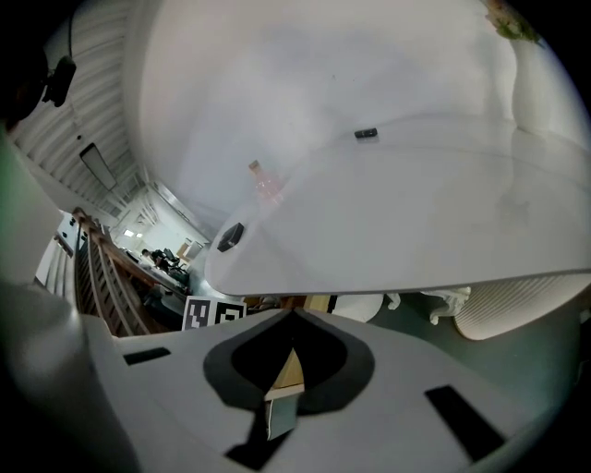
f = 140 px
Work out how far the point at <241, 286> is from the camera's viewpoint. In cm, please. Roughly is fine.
20 cm.
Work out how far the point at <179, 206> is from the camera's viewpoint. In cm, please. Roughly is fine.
206 cm.
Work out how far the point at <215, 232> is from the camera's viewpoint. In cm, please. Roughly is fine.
226 cm.
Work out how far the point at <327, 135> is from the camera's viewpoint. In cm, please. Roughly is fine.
46 cm.
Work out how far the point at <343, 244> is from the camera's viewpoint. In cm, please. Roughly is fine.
15 cm.
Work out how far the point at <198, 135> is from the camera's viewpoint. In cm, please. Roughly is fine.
69 cm.
